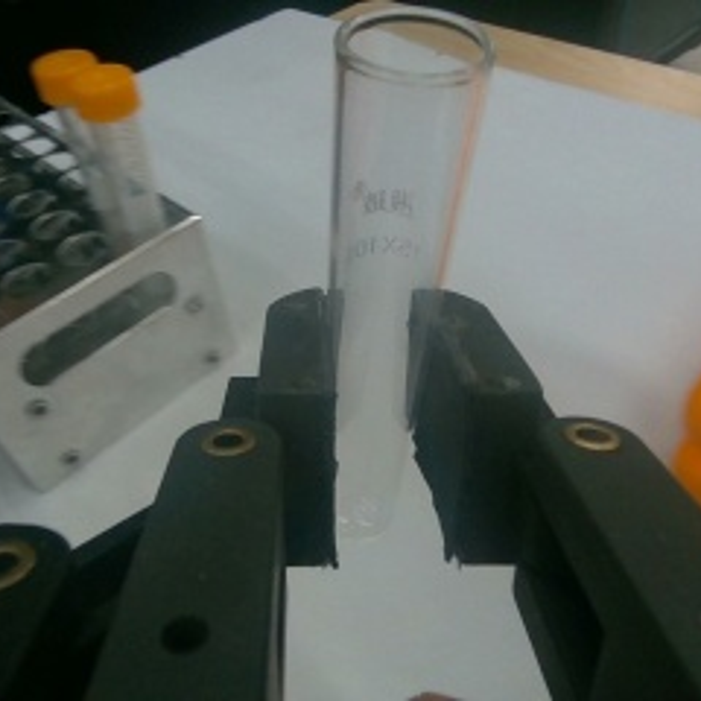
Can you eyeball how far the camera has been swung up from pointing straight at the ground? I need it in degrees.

approx. 43 degrees

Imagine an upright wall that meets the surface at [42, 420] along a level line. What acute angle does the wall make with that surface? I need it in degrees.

approx. 1 degree

